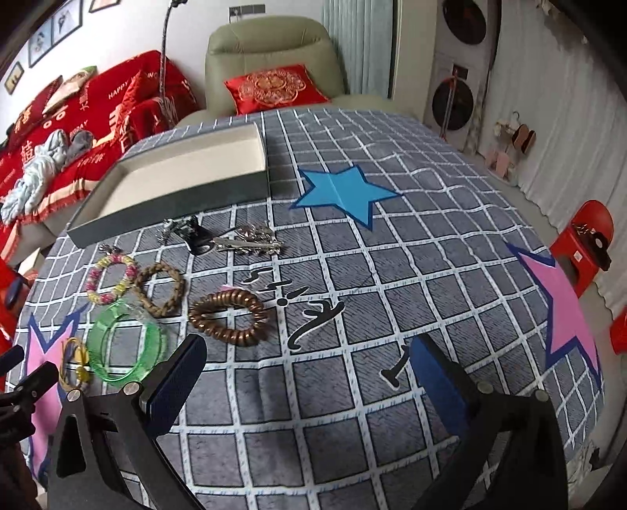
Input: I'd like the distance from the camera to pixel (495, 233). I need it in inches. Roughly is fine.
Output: About 9 in.
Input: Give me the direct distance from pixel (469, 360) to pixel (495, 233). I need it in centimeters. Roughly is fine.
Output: About 18 cm.
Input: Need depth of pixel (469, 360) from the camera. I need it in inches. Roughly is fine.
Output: About 6 in.
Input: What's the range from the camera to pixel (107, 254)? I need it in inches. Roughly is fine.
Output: About 8 in.
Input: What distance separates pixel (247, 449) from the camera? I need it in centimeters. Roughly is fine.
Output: About 11 cm.
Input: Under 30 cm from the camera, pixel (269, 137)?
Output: No.
